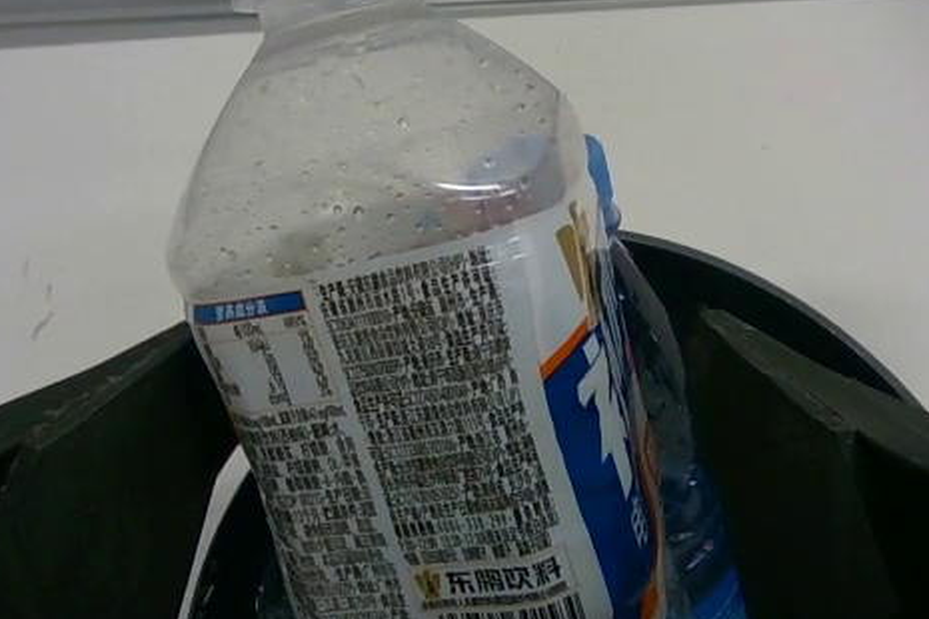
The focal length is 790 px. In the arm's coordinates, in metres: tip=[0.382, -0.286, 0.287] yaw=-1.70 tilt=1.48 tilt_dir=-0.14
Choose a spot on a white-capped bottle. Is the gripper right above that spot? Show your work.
White-capped bottle: pixel (390, 248)
Going straight down, the gripper lands at: (461, 328)
Gap right in the image ≈ -0.013 m
Gap up in the image ≈ -0.013 m (measured parallel to the ground, though from here the point appears above the landing spot)
Image right, in the arm's axes = (cos(yaw), sin(yaw)) = (cos(-1.70), sin(-1.70)) = (-0.129, -0.992)
Image up, in the arm's axes = (-sin(yaw), cos(yaw)) = (0.992, -0.129)
Move = gap right × image right + gap up × image up = -0.013 × (-0.129, -0.992) + (-0.013) × (0.992, -0.129) = (-0.011, 0.015) m
New position = tip + move = (0.382, -0.286) + (-0.011, 0.015) = (0.371, -0.271) m
Length of the move = √((-0.011)² + 0.015²) = 0.019 m
Lined up (within 0.02 m)? 0.019 < 0.02, so yes
